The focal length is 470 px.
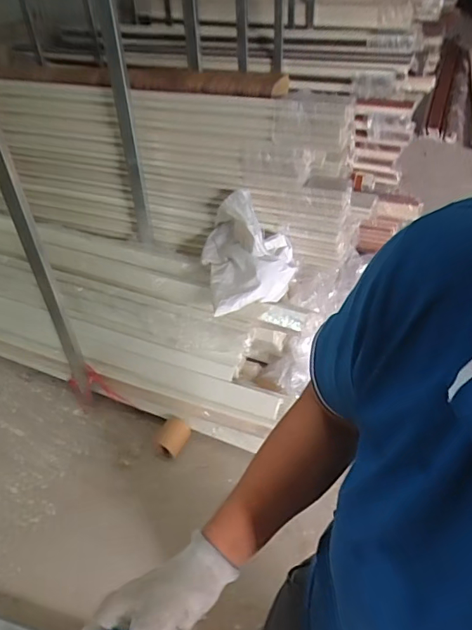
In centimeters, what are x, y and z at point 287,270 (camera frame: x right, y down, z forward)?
(15.2, -13.2, 140.6)

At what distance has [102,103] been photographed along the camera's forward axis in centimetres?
145.1

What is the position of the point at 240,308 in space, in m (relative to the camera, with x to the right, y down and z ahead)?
(0.014, -0.018, 1.369)

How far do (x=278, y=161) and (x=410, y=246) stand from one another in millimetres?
1157

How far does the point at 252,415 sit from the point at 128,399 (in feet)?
1.451

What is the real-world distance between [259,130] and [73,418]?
43.70 inches

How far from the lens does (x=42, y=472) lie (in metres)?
1.487

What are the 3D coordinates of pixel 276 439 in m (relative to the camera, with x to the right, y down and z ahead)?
(0.037, 0.115, 0.434)

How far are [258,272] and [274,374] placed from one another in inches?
15.14

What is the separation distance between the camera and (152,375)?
4.906 ft

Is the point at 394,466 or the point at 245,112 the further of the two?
the point at 245,112

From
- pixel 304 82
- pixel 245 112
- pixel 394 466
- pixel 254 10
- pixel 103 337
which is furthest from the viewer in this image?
pixel 254 10

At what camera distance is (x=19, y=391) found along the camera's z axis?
5.604 ft

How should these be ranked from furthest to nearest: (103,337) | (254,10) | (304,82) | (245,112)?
(254,10), (304,82), (103,337), (245,112)

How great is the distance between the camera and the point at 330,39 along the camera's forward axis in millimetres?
2276

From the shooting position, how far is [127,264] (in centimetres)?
168.5

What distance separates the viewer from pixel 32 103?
1592mm

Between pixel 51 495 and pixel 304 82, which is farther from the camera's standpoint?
pixel 304 82

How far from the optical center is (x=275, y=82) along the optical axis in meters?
1.226

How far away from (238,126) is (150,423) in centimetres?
96.8

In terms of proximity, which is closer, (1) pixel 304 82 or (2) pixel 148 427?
(2) pixel 148 427

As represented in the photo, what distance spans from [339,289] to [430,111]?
52.59 inches

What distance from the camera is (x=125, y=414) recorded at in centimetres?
159.5
